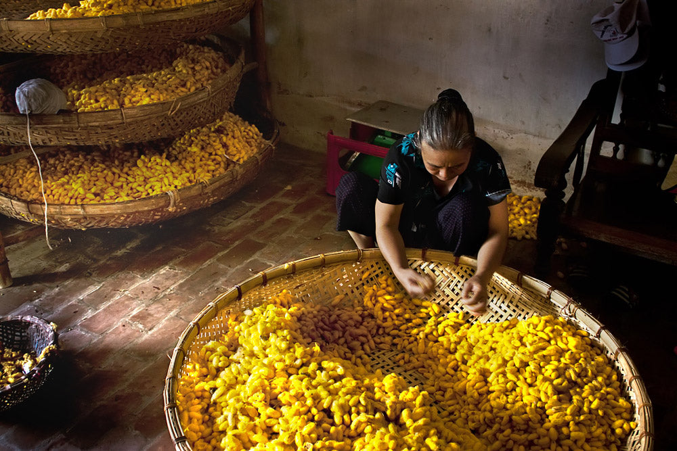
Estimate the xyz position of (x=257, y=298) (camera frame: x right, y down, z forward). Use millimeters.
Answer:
(-311, 281, 2016)

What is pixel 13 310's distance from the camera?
8.59 ft

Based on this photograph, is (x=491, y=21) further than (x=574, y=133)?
Yes

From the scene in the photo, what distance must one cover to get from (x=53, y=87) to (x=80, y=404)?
5.31 feet

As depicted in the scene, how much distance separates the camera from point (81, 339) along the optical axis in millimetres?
2428

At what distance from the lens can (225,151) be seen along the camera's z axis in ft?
11.3

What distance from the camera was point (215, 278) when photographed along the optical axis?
2852 millimetres

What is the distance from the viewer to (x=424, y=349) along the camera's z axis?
1.95 m

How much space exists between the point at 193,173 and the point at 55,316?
1.13m

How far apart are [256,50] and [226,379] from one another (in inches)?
117

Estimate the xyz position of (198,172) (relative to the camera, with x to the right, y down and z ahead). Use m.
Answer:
(-0.86, -0.32, 3.23)

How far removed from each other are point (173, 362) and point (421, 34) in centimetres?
273

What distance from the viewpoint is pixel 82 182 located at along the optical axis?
3.02m

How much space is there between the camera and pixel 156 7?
2.78m

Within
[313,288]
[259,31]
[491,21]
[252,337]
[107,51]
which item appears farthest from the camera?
[259,31]

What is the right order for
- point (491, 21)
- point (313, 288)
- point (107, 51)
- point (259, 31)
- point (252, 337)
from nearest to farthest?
1. point (252, 337)
2. point (313, 288)
3. point (107, 51)
4. point (491, 21)
5. point (259, 31)

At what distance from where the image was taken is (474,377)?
1.76 meters

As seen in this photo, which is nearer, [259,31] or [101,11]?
[101,11]

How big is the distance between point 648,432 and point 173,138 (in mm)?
3044

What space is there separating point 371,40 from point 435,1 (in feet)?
1.78

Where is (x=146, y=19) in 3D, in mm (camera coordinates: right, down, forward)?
(-956, -1025, 2615)

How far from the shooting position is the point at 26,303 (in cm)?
267

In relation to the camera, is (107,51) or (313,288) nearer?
(313,288)
